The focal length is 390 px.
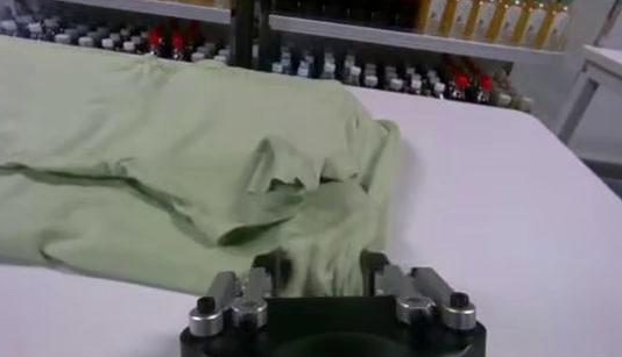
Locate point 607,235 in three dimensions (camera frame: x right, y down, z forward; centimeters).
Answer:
(23.3, 4.5, 30.1)

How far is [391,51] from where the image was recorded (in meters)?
1.380

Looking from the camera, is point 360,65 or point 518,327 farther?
point 360,65

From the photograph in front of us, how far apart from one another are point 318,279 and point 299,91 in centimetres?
26.6

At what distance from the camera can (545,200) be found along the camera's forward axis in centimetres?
33.0

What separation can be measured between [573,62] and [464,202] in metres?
1.082

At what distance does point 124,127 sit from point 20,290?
0.177 m

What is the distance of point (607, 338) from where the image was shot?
218 millimetres

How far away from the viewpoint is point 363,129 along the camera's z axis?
1.238 ft

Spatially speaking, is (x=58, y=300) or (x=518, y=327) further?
(x=518, y=327)

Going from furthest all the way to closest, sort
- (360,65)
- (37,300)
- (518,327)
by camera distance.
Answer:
(360,65) → (518,327) → (37,300)

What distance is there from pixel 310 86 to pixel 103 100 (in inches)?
8.73

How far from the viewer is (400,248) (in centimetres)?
25.6

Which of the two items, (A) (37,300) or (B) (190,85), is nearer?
(A) (37,300)

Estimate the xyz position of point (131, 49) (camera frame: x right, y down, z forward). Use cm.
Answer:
(-56.2, -40.3, 120.2)

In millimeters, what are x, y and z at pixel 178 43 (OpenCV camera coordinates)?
(-409, -417, 1193)

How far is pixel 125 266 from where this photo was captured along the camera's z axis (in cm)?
21.0

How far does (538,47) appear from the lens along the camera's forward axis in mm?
1123

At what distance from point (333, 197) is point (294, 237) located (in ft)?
0.148

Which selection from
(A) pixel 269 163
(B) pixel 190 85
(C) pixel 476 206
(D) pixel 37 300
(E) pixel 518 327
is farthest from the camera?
(B) pixel 190 85

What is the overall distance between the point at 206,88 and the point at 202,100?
0.029 meters

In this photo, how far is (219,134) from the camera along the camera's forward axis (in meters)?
0.346

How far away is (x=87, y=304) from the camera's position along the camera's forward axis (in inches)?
7.46
